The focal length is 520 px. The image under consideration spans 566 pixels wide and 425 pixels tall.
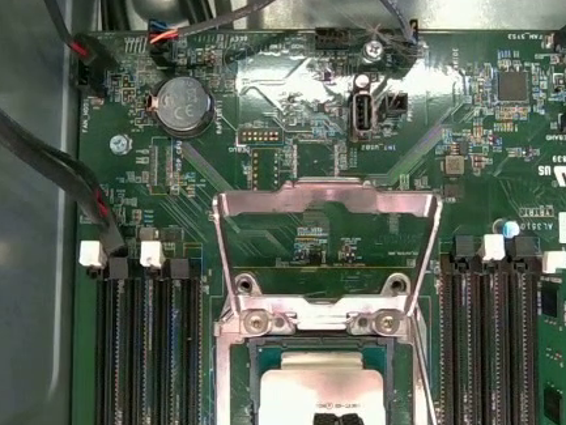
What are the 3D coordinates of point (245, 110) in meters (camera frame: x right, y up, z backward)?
(-0.014, 0.038, -0.193)

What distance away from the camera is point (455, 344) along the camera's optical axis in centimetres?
18.2

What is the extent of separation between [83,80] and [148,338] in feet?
0.313

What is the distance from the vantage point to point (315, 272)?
18.9 centimetres

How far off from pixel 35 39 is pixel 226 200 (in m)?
0.091

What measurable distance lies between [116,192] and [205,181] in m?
0.033

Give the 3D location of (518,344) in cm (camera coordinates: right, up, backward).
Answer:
(8.3, -4.7, -18.0)

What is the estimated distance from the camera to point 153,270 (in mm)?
180

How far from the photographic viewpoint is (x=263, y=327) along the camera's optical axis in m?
0.181

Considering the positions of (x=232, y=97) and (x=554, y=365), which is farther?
(x=232, y=97)

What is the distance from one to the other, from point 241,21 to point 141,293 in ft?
0.367

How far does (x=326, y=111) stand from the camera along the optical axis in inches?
7.56

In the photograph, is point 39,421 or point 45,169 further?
point 39,421

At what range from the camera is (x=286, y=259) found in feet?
0.621

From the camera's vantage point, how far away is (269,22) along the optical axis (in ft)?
0.679

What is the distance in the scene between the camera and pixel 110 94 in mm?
196

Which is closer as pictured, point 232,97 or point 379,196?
point 379,196

